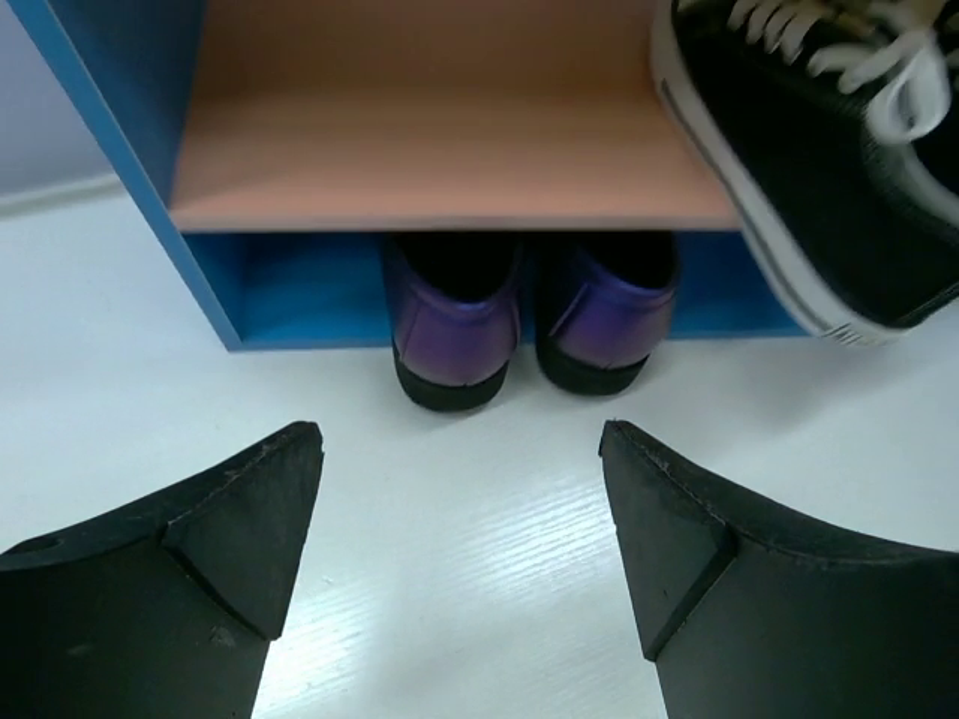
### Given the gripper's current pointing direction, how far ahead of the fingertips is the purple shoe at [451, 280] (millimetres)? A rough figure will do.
147 mm.

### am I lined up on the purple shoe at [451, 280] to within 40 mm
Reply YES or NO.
NO.

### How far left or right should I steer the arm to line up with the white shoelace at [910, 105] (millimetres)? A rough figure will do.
177 mm right.

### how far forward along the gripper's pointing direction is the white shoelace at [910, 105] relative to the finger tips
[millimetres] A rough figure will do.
145 mm.

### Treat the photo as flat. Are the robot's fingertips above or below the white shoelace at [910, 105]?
Below.

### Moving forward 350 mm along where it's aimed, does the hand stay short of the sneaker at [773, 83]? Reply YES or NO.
NO.

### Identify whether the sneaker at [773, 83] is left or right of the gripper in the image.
Right.

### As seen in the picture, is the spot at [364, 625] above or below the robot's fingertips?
Below.

